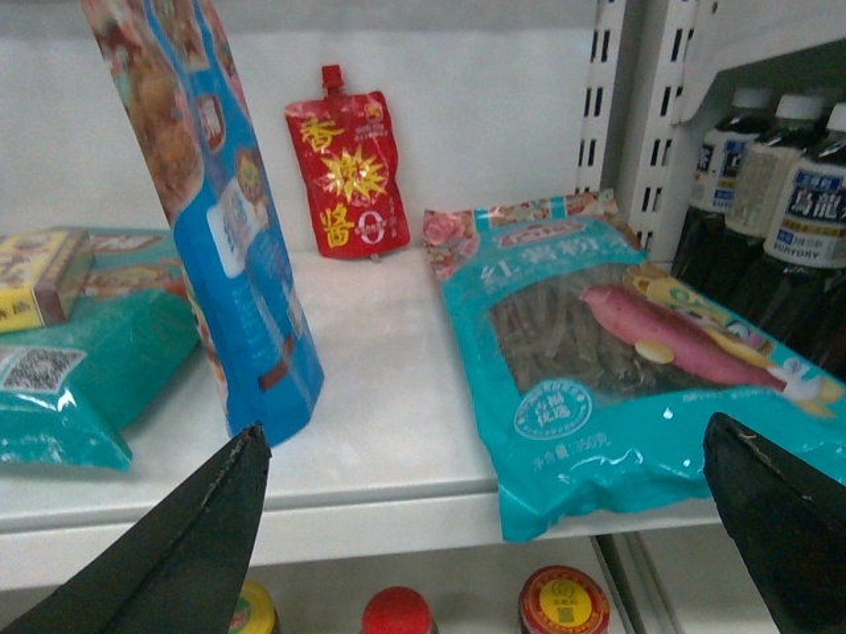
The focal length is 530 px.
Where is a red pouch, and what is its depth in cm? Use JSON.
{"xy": [341, 132], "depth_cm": 49.2}
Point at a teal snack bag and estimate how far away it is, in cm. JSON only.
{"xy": [600, 366], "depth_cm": 29.6}
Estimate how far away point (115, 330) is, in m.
0.305
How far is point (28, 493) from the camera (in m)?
0.272
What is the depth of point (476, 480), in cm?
27.5
